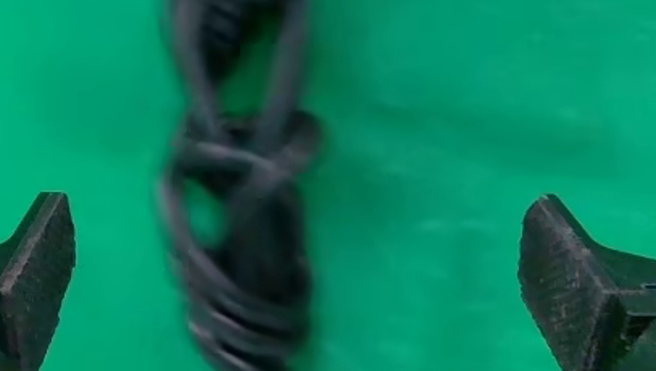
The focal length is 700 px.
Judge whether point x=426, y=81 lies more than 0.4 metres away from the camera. No
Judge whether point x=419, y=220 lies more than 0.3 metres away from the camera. No
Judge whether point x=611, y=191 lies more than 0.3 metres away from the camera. No
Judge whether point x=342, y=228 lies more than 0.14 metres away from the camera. Yes
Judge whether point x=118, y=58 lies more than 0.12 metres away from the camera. Yes
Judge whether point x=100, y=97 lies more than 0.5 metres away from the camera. No
